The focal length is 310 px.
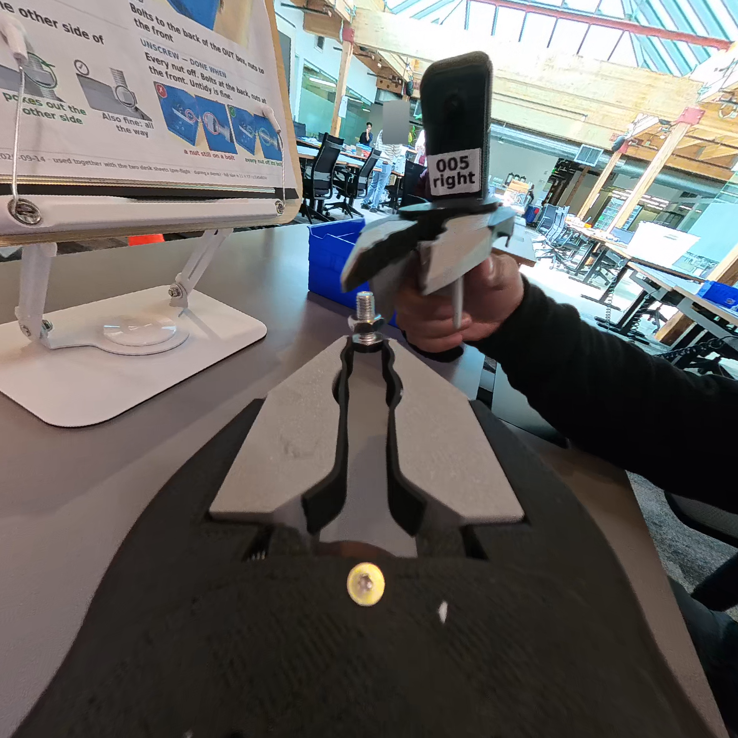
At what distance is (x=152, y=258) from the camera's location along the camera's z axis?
47.9 centimetres

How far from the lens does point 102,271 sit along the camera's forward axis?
0.41 m

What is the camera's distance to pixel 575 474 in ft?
1.07

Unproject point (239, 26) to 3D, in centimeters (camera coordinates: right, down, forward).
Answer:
(-11.0, -29.1, 26.3)

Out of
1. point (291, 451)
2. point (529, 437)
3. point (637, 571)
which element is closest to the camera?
point (291, 451)

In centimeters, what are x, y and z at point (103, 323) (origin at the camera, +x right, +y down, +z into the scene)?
(-27.6, -4.7, 32.2)

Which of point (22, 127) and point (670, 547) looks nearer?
point (22, 127)

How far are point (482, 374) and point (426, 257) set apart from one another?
343 millimetres

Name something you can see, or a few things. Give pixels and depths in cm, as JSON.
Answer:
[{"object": "bolt", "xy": [364, 305], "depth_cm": 12.8}]

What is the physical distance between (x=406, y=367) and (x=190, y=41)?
30.7cm

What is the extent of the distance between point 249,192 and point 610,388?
15.60 inches

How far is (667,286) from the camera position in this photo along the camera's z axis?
237.9 cm

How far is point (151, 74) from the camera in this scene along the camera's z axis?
0.684 feet

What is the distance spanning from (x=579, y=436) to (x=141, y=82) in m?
0.48

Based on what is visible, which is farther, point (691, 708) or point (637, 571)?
point (637, 571)

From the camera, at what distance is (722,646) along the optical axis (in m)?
0.36

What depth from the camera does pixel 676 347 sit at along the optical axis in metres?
2.58

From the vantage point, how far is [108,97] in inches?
7.46
